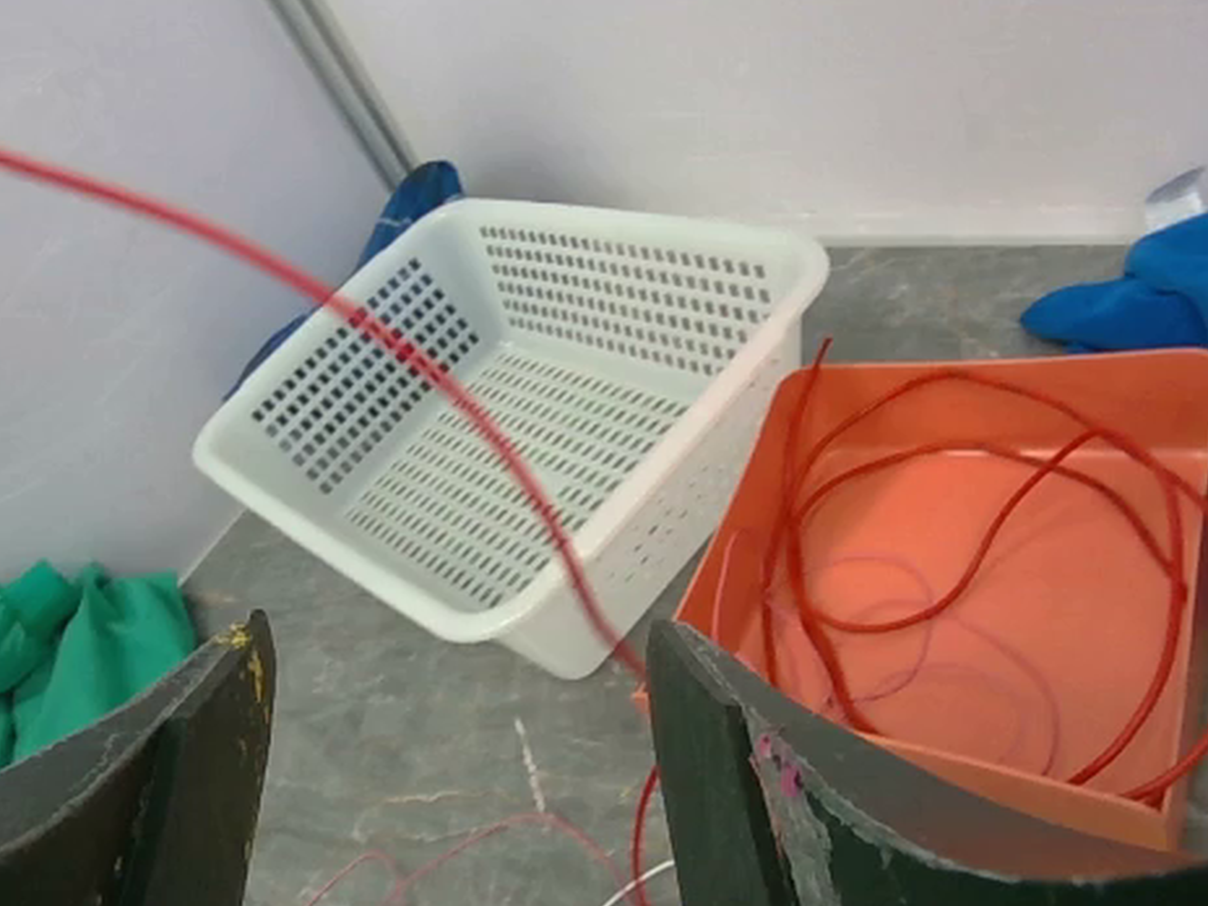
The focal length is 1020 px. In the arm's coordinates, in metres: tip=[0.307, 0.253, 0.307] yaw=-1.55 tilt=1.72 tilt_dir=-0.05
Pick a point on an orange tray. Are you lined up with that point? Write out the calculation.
Orange tray: at (1032, 672)
Spot straight below the gripper: below the image
Error right in the image: about 0.107 m
Error up in the image: about 0.164 m
Image right, in the arm's axes = (cos(yaw), sin(yaw)) = (cos(-1.55), sin(-1.55)) = (0.021, -1.000)
Image up, in the arm's axes = (-sin(yaw), cos(yaw)) = (1.000, 0.021)
Move = error right * image right + error up * image up = 0.107 * (0.021, -1.000) + 0.164 * (1.000, 0.021) = (0.166, -0.104) m
New position = tip + move = (0.307, 0.253) + (0.166, -0.104) = (0.473, 0.149) m
Length of the move = sqrt(0.166^2 + (-0.104)^2) = 0.196 m
Lined up (within 0.02 m)? 0.196 >= 0.02, so no
